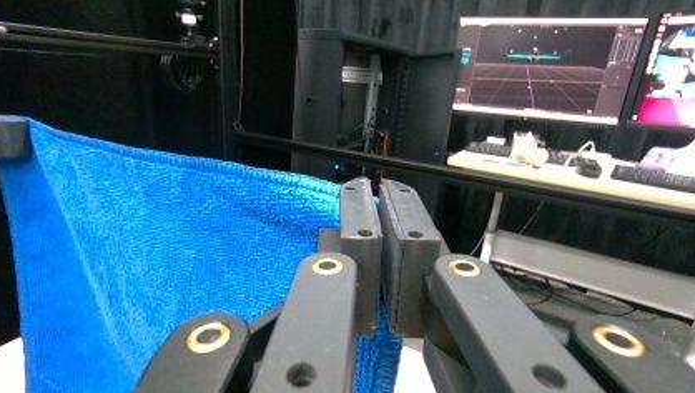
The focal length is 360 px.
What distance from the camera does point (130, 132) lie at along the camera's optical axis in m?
1.18

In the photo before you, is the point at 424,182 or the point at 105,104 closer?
the point at 105,104

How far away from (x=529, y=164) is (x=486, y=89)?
41.5cm

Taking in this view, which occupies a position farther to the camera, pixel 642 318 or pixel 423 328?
pixel 642 318

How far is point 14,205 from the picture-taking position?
8.99 inches

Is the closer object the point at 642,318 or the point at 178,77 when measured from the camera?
the point at 178,77

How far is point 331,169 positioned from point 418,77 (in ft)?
2.12

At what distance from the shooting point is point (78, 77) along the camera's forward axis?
1017 mm

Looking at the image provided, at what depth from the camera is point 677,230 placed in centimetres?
154.6

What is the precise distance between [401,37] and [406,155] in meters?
0.68

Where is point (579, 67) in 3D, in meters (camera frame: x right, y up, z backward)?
(0.830, 0.462, -1.291)

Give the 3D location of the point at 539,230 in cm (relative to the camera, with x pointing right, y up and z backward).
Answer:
(96.2, -17.1, -180.9)

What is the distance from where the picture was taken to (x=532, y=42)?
1330 millimetres

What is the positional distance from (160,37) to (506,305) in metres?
1.44

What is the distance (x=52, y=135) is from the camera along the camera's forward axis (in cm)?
21.9

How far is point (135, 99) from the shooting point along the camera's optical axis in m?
1.17

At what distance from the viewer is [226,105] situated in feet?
4.67

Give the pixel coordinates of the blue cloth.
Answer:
[150, 255]
